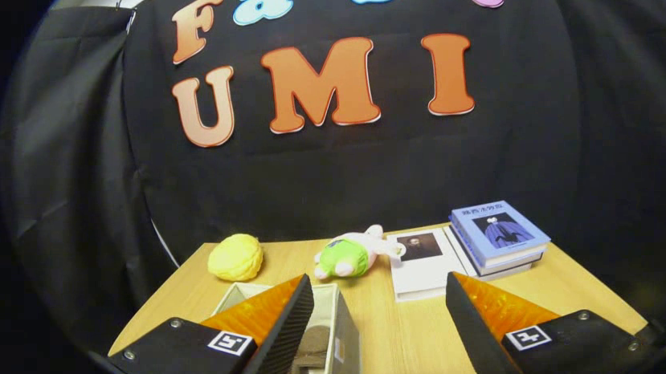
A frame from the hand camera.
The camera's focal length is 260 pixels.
Which is farther out, the white book at column 422, row 259 or the brownish shoe at column 308, row 361? Answer: The white book.
Please give distance of the wooden table at column 411, row 359 from the open grey storage box at column 341, row 359. (Unit: cm) A rough figure will do. Don't use digits. Answer: Fifteen centimetres.
Distance of the spot at column 418, row 361 relative to the yellow ball-like toy at column 235, row 257, in cm? A rough figure will do. Don't use digits. Answer: Fifty centimetres.
Along the viewing direction, how far away is the blue cover at column 500, row 235, in cm? A rough figure will do. Don't use digits. Answer: Forty-six centimetres.
Where along the depth axis is the yellow ball-like toy at column 235, row 257, counting from the camera, in cm? A rough figure will do. Don't use digits. Answer: Sixty-three centimetres.
am i right that the open grey storage box at column 341, row 359 is further from camera than the wooden table at column 411, row 359
Answer yes or no. Answer: No.
Compute the depth of the spot at column 517, row 38 in camera coordinates. (Unit: cm) A rough figure will do. Don't use digits. Answer: Fifty-eight centimetres.
